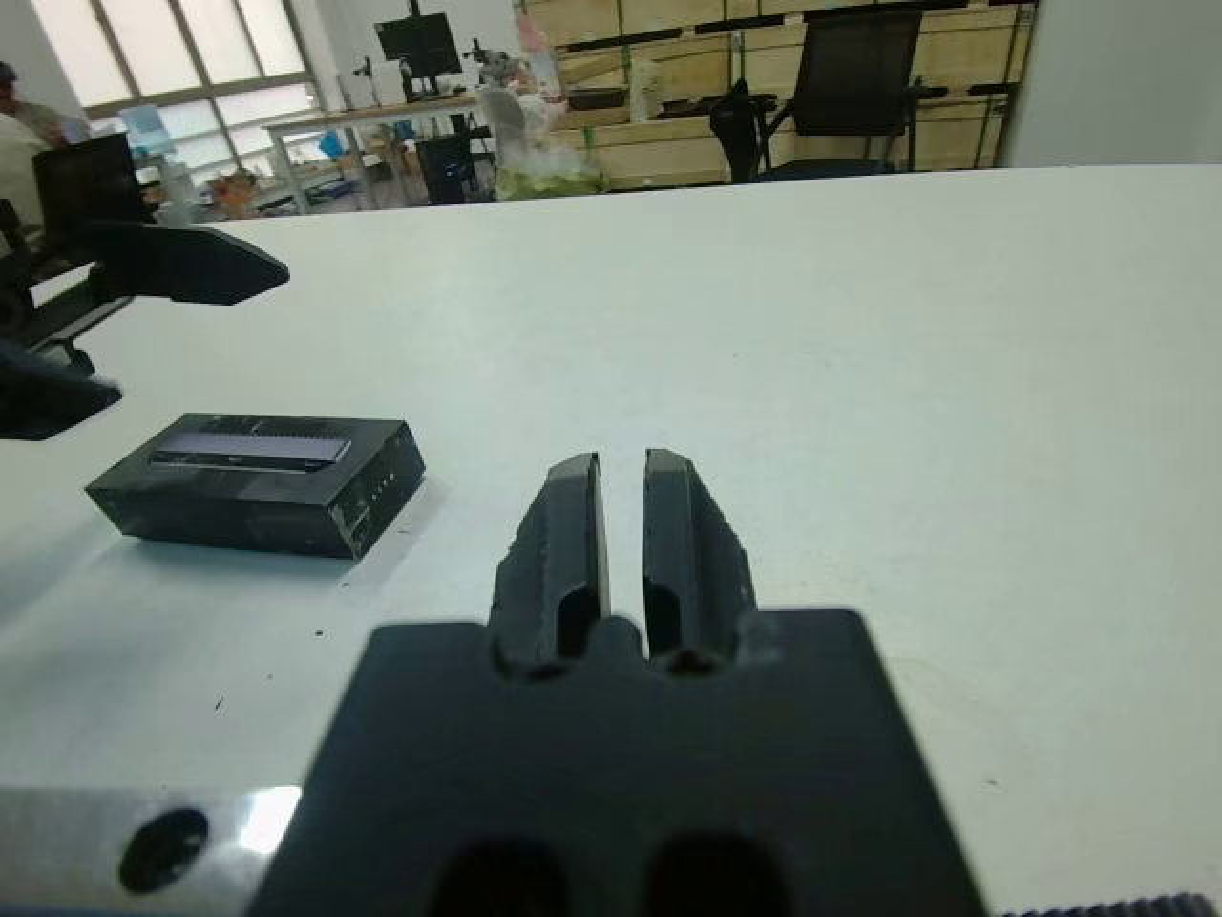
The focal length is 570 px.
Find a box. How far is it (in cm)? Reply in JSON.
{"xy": [298, 486], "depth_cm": 20.8}
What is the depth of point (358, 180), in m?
3.68
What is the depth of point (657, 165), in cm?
278.1
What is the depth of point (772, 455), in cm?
23.5
